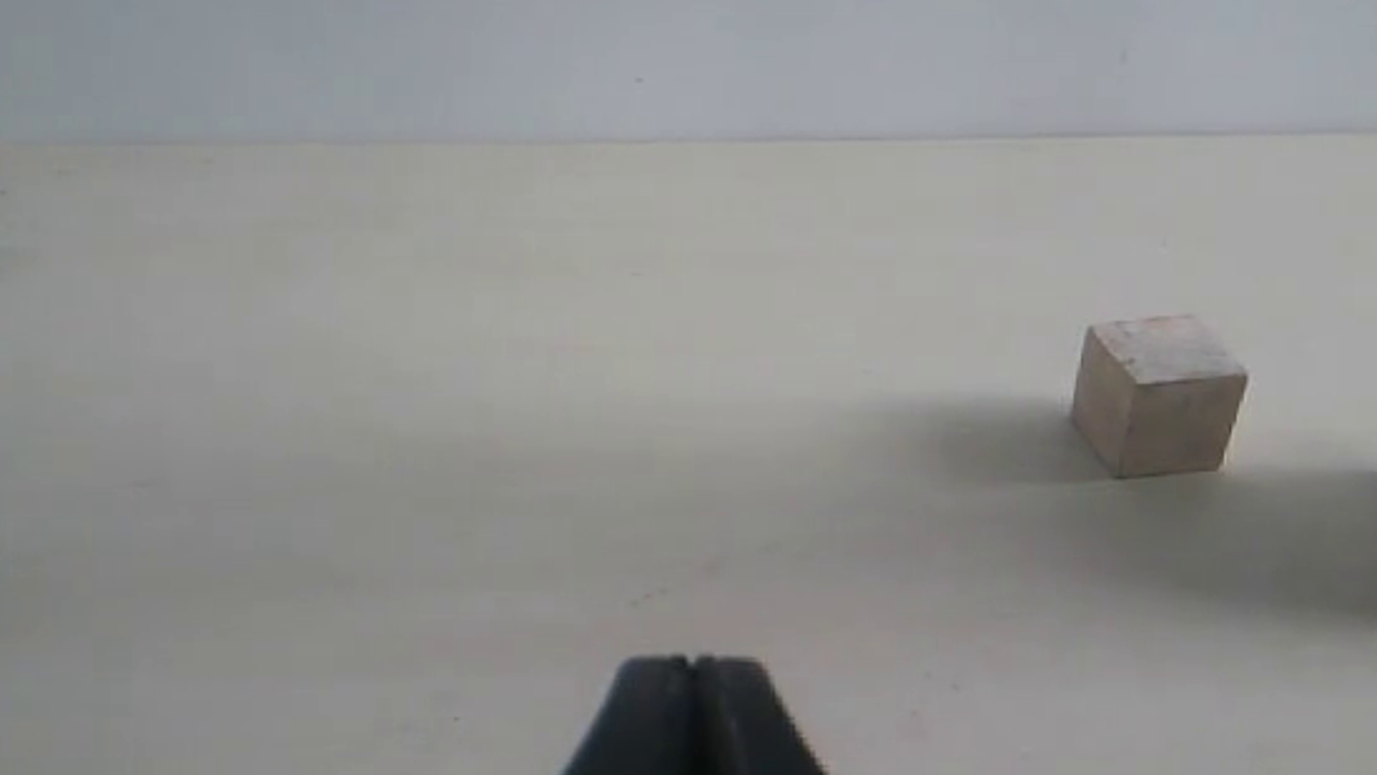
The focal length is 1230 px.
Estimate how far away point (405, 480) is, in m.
0.432
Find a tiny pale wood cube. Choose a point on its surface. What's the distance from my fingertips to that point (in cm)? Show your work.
Where the fingertips would meet: at (707, 750), depth ≈ 12.0 cm
Tiny pale wood cube: at (1160, 390), depth ≈ 40.9 cm
Ahead = object depth − fingertip depth = 40.9 − 12.0 = 28.9 cm
Right of the fingertips ≈ 15.3 cm
Down from the fingertips ≈ -4.2 cm
Total distance = √(ahead² + right² + down²) = √(28.9² + 15.3² + (-4.2)²) = 33.0 cm
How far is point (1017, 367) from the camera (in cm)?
48.6
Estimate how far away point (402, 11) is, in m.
0.626
